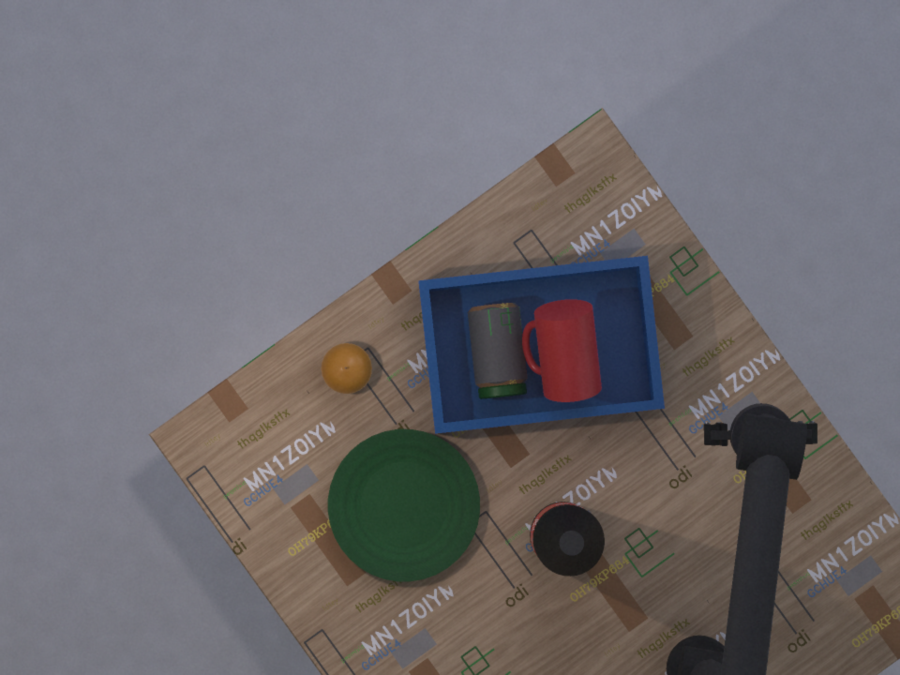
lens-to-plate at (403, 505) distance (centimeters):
437
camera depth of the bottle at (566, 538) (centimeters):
407
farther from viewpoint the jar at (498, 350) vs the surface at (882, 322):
surface at (882, 322)
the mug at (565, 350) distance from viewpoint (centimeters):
424
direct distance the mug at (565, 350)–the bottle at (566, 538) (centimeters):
29
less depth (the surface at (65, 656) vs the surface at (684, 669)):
surface at (684, 669)
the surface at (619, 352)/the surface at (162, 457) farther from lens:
surface at (162, 457)
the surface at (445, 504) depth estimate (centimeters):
437
